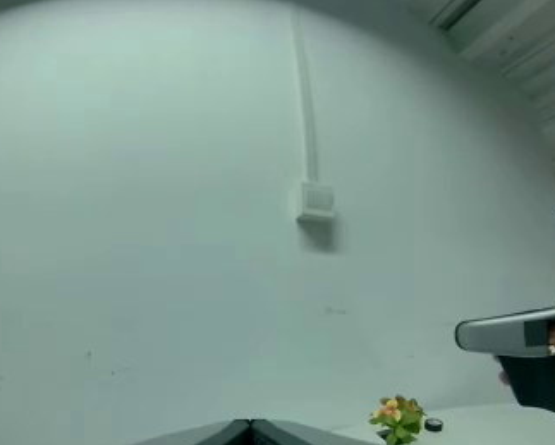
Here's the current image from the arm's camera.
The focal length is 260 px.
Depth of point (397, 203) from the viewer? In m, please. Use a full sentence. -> Point (397, 203) sits 0.765 m from the camera.
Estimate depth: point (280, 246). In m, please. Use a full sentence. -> The range from the camera to point (280, 246) is 0.611 m.
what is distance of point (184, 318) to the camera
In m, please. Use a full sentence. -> The camera is separated from point (184, 318) by 0.498 m.
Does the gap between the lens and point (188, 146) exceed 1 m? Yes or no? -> no
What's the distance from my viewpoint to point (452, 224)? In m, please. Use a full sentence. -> The range from the camera to point (452, 224) is 0.832 m.
